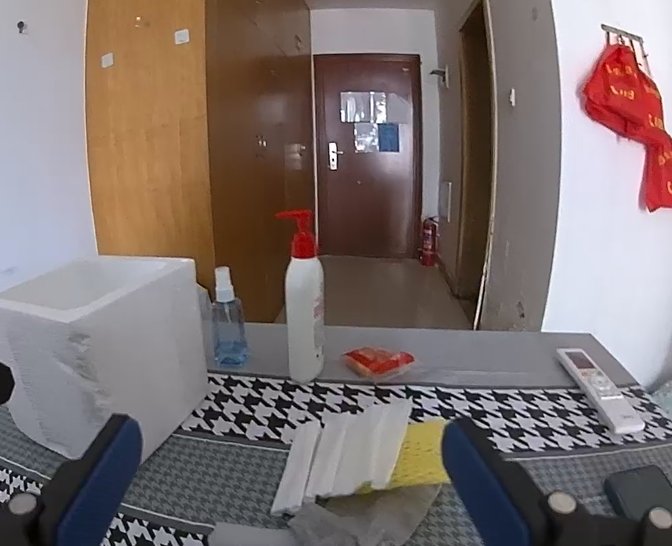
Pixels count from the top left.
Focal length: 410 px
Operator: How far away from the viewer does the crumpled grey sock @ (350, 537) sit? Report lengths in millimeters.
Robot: 233 mm
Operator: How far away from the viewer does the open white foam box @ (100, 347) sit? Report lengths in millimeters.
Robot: 262 mm
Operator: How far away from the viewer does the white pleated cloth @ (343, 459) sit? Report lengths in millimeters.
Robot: 305 mm
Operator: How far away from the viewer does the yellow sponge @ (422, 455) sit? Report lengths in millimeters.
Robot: 280 mm
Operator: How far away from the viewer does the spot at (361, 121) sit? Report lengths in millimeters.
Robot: 3694 mm
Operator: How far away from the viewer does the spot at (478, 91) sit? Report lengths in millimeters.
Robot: 2476 mm
